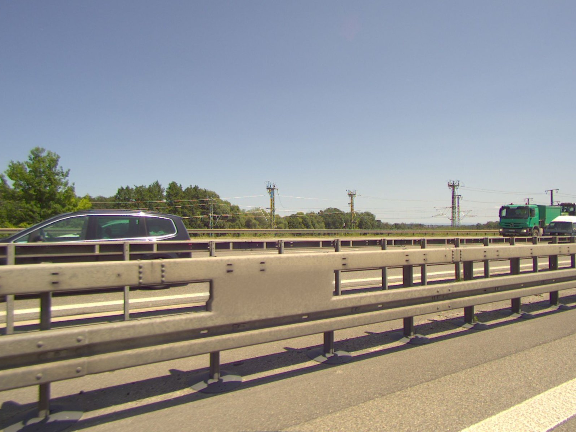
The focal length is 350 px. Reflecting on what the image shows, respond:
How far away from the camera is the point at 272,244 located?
667cm

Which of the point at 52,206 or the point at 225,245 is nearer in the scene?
the point at 225,245

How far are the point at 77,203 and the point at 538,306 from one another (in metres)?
30.0

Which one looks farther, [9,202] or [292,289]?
[9,202]

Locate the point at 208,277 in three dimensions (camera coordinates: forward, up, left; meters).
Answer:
(3.08, -0.52, 0.69)

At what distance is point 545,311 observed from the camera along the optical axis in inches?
235

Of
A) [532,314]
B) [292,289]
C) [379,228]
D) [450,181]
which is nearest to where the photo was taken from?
[532,314]

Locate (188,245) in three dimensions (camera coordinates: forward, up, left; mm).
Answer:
(5844, -470, 1660)

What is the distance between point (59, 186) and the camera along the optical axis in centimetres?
2632

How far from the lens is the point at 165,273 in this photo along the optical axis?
111 inches

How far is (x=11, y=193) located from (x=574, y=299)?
31992 mm

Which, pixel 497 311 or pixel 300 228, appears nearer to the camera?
pixel 497 311

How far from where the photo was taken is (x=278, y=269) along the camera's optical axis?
3.40 meters

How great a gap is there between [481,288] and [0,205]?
99.4 ft

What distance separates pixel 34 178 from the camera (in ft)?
83.7

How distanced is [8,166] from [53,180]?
9.63 feet

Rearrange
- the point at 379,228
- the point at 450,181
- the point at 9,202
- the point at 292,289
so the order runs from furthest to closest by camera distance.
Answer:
the point at 450,181 > the point at 379,228 > the point at 9,202 > the point at 292,289

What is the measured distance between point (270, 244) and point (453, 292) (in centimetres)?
321

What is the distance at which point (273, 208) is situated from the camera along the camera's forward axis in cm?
6066

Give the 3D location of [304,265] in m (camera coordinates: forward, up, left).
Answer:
(3.57, -0.48, -0.17)

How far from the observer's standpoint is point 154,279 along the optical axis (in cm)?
280

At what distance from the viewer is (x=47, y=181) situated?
2701 centimetres

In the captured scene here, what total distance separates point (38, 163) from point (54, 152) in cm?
147
